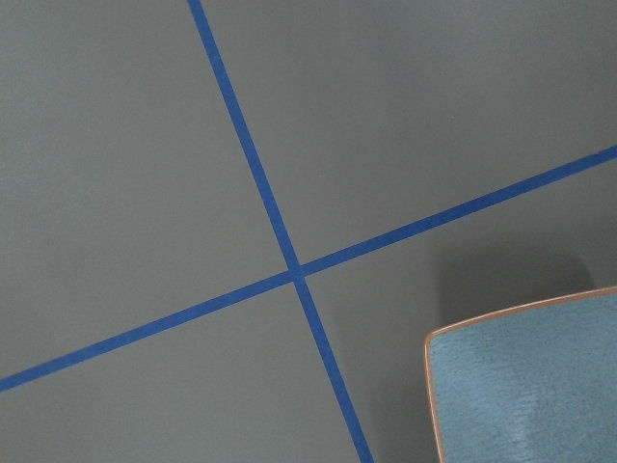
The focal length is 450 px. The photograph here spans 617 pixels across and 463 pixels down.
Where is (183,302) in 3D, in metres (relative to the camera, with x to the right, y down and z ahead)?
(-0.105, 0.058, 0.378)

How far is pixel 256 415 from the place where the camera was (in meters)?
0.38

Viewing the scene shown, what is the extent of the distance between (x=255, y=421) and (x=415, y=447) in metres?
0.14

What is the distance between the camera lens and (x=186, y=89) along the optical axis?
15.05 inches

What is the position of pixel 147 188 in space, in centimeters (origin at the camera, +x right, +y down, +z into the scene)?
(-13.6, -3.8, 38.1)

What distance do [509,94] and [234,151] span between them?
0.24m

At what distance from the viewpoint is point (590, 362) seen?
0.32 meters

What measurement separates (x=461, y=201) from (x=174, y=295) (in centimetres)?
25.5

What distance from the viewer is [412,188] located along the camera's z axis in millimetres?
377

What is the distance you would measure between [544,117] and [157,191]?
333 mm

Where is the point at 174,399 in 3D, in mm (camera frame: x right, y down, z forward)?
(-112, 140, 376)

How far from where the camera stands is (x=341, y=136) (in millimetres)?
379

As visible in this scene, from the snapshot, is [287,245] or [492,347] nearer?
[492,347]

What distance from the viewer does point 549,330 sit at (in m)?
0.32

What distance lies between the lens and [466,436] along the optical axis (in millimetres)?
319

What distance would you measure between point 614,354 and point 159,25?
442 mm

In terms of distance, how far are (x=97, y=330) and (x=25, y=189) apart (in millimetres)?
136

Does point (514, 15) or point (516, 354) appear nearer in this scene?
point (516, 354)

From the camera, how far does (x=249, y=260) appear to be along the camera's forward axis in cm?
37.8

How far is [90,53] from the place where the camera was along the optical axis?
0.38 m

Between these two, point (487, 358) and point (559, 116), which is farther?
point (559, 116)
